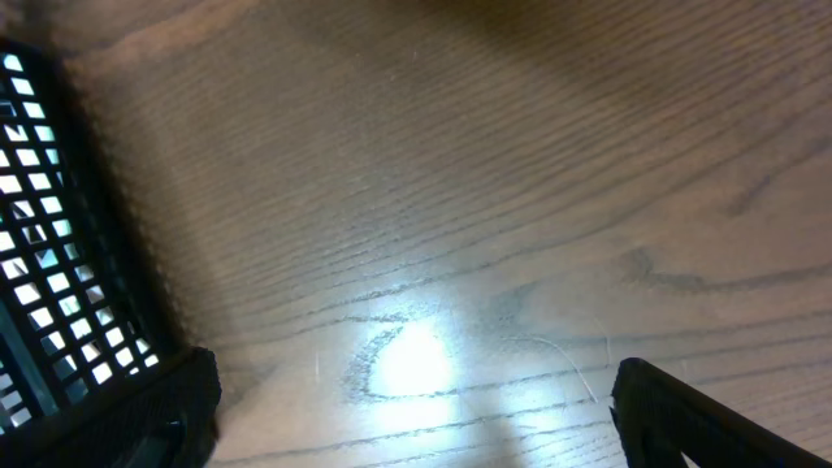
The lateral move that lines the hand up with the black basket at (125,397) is 49mm to the left.
